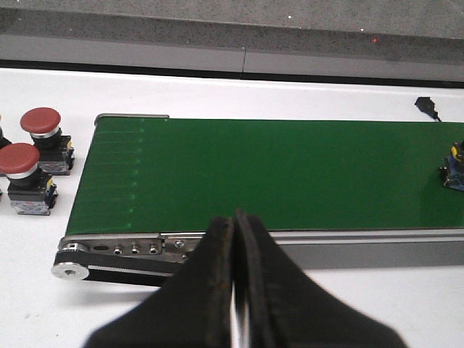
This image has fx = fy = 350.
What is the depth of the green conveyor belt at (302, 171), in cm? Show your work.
Physical size: about 35.9 cm
Endpoints: (81, 175), (437, 169)
Size in pixels = sqrt((437 - 81)^2 + (175 - 169)^2) = 356 px
Depth = focal length * physical size / size in pixels = 350 * 35.9 / 356 = 35.3 cm
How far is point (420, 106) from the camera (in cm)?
56.6
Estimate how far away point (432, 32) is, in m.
0.547
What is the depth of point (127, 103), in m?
0.518
